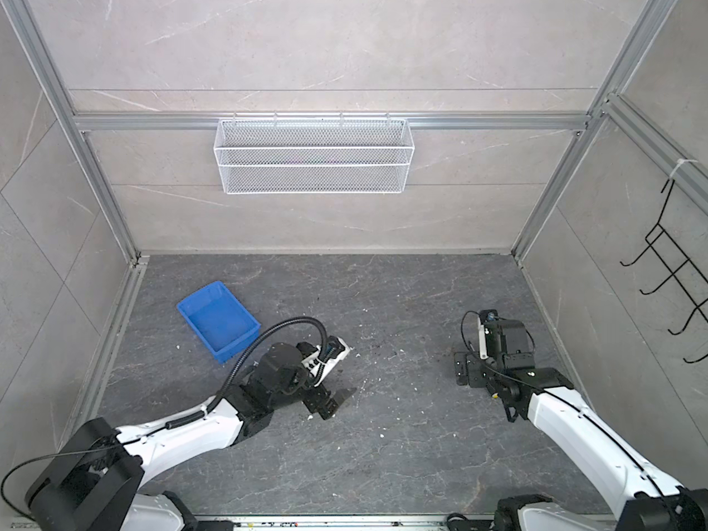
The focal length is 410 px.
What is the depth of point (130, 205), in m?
1.143
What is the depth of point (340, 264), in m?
1.210
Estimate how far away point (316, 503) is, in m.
0.799
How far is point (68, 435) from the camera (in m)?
0.932
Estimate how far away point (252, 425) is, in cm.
61.7
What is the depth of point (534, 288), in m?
1.220
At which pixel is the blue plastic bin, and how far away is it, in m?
(228, 329), 1.076 m
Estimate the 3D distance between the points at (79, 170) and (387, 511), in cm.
104.5
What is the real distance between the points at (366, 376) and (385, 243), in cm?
46.0
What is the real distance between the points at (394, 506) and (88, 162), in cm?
103.9
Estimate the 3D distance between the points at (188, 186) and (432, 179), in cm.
64.7
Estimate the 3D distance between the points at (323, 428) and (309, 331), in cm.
25.6
